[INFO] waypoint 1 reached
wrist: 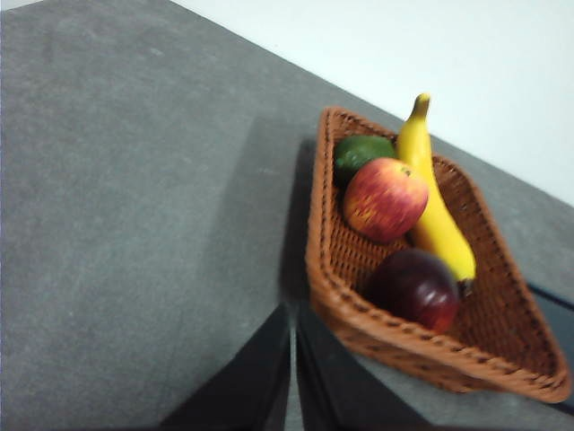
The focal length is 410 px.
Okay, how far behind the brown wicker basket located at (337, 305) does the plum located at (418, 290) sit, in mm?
42 mm more distance.
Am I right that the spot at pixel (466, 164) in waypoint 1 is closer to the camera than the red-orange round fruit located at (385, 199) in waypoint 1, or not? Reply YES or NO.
NO
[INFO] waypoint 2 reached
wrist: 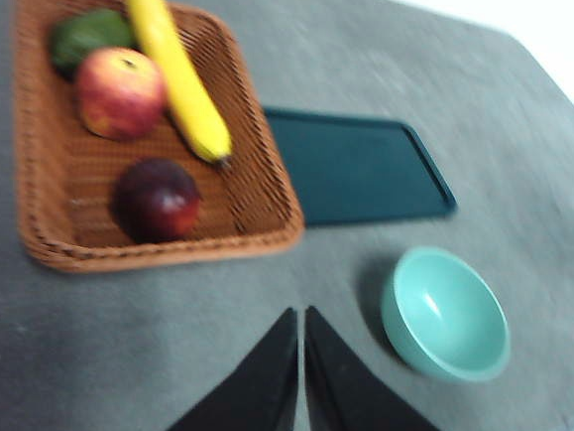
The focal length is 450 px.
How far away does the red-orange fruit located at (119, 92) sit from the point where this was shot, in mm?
354 mm or so.
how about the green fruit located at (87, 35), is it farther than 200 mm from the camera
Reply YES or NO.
YES
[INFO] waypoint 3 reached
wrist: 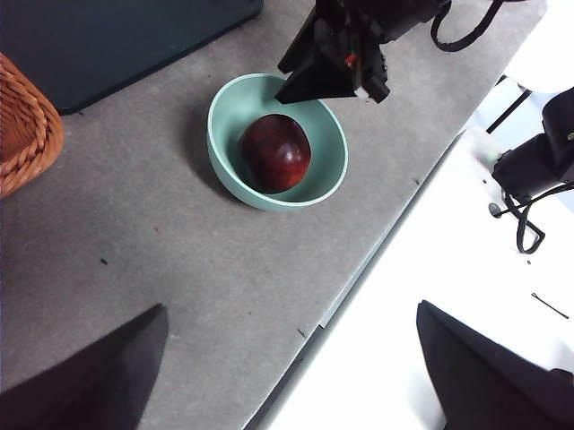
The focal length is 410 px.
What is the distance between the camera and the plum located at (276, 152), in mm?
It's about 316 mm away.
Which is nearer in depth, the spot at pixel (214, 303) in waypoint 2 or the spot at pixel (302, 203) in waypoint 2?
The spot at pixel (214, 303) in waypoint 2 is closer.
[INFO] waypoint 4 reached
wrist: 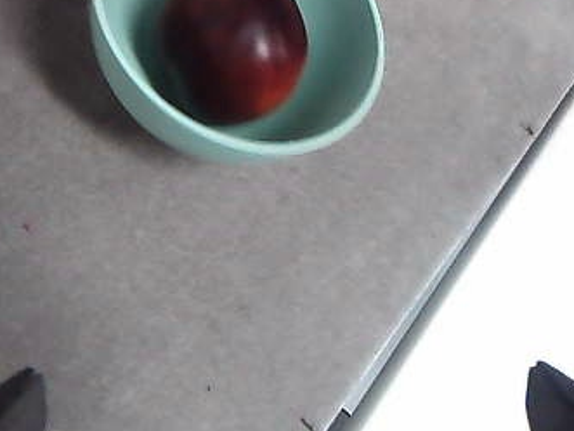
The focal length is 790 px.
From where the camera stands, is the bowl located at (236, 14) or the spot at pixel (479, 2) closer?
The bowl located at (236, 14) is in front.
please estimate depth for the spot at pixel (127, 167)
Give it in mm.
340 mm, roughly.
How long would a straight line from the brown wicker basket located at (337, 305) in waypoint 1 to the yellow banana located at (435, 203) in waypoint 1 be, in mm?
Best guess: 220 mm.
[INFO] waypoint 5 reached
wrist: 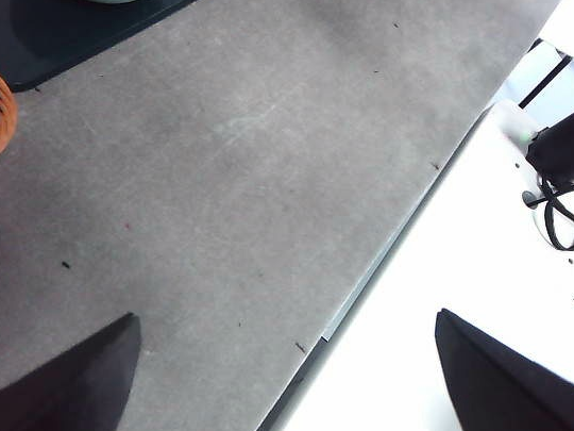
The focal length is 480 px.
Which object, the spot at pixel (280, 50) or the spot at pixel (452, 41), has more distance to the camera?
The spot at pixel (452, 41), I'd say.
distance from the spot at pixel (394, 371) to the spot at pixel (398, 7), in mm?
~370 mm
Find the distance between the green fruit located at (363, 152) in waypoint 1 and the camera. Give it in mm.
I'd say 398 mm.
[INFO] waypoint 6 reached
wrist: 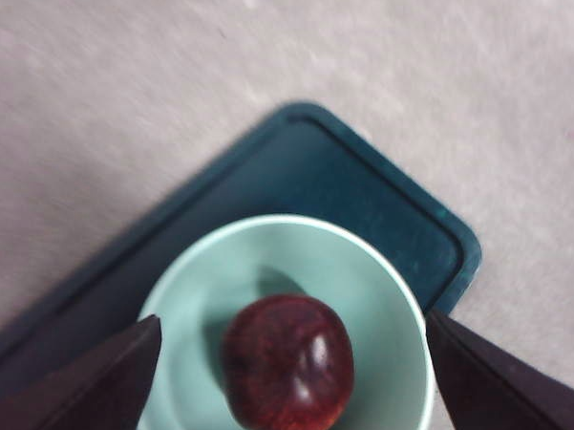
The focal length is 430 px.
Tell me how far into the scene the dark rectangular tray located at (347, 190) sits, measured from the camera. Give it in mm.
Its depth is about 276 mm.
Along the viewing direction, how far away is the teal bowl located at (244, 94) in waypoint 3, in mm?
Depth: 346 mm.
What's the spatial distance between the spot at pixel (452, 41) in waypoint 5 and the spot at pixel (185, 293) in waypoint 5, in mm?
roughly 405 mm
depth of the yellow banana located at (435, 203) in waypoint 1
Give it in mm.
Depth: 403 mm.
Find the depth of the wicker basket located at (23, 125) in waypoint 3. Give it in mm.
The camera is 252 mm from the wicker basket located at (23, 125) in waypoint 3.
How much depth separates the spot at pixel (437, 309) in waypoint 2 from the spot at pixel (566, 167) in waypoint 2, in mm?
338 mm.
